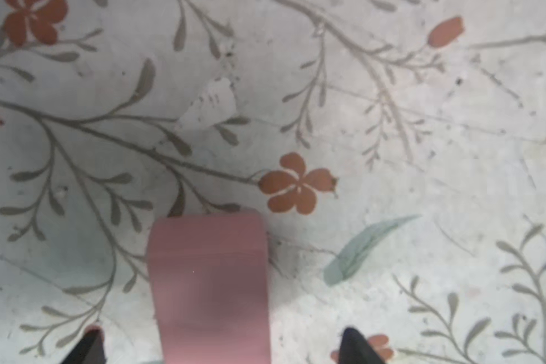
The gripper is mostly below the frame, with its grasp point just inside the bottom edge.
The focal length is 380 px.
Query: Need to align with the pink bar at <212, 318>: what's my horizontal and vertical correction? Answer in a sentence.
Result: The horizontal and vertical correction to target the pink bar at <212, 318> is 0.001 meters left and 0.006 meters up.
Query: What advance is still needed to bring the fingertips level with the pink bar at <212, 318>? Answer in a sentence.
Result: The approach-axis offset between the TCP and the pink bar at <212, 318> is 0.005 meters.
